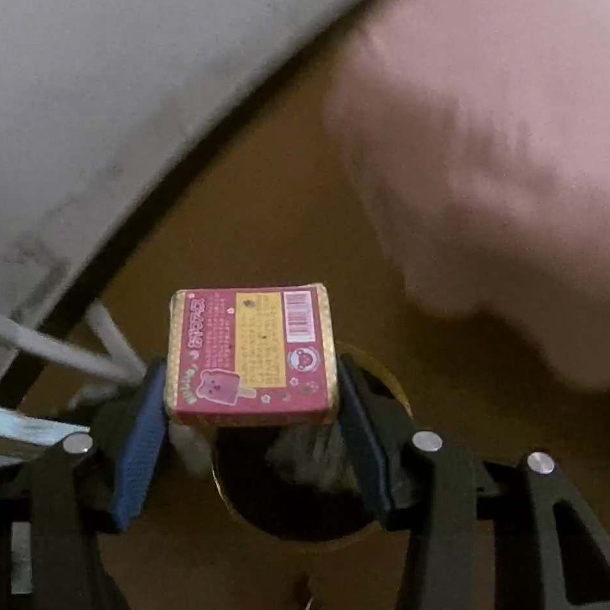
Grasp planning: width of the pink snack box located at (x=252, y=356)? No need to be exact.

approximately 5 cm

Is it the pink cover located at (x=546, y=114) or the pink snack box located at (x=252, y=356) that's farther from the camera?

the pink cover

